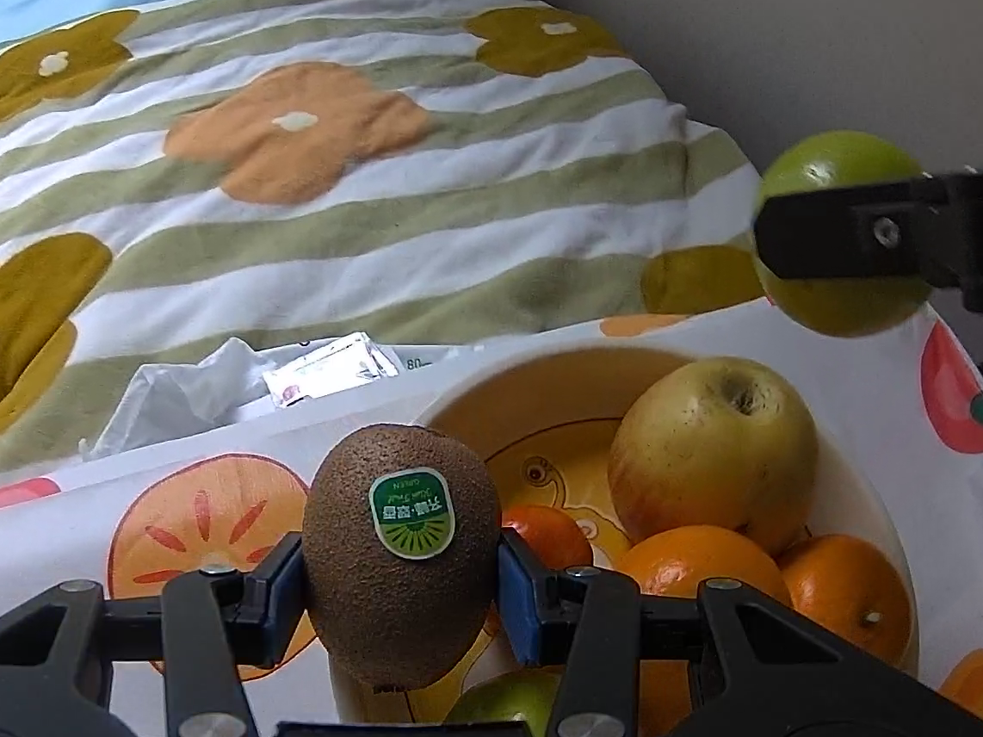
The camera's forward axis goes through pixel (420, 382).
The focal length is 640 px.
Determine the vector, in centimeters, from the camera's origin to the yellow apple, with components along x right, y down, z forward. (8.9, 1.6, 16.9)
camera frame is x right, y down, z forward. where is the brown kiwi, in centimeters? (0.0, 3.3, 12.4)
